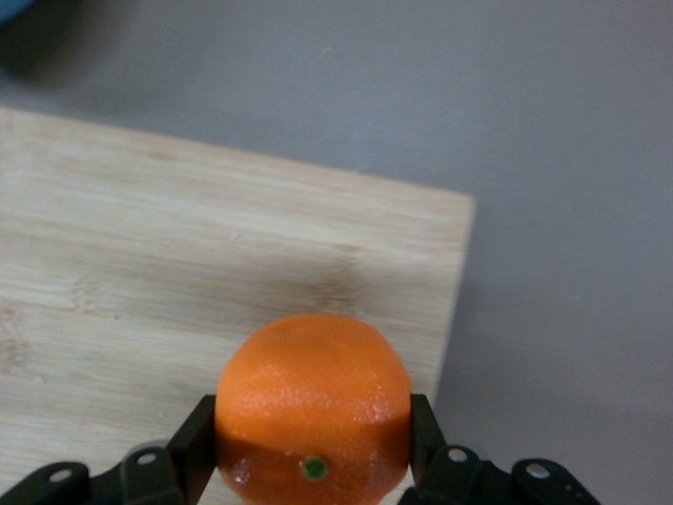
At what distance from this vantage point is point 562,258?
0.215 metres

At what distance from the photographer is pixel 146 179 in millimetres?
193

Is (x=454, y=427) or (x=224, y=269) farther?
(x=454, y=427)

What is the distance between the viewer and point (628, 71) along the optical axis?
0.206 meters

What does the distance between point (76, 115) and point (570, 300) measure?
0.272 m

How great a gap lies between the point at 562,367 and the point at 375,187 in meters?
0.142

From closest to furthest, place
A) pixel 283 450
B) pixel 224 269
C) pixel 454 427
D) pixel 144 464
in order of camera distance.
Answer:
1. pixel 144 464
2. pixel 283 450
3. pixel 224 269
4. pixel 454 427

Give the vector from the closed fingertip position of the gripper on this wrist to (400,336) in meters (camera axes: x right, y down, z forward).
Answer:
(0.040, -0.023, 0.039)

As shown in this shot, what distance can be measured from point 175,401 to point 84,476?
0.104 meters

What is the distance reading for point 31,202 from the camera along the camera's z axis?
0.193 m

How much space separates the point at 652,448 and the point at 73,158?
340 millimetres

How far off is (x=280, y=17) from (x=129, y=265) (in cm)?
14.2

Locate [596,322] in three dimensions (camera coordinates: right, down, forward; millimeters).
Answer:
(139, 35, 219)

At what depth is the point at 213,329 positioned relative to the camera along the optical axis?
0.658ft

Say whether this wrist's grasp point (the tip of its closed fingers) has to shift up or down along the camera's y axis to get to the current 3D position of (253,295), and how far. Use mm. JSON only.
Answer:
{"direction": "up", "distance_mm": 44}

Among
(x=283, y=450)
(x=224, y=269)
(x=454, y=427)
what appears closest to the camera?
(x=283, y=450)

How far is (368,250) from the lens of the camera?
0.198m

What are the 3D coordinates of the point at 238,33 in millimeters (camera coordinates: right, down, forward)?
(-50, -110, 199)

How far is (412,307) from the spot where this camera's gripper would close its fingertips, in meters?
0.070

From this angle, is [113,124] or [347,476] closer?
[347,476]

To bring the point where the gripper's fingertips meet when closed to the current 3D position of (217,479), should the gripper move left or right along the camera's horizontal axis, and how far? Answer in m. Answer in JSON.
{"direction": "left", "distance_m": 0.053}

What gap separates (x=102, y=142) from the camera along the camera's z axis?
0.191m

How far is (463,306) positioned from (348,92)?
125mm

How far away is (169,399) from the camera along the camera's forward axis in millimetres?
204

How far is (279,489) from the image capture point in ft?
0.424

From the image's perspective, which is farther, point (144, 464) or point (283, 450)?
point (283, 450)

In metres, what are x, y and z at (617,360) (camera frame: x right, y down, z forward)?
(0.152, 0.057, 0.221)
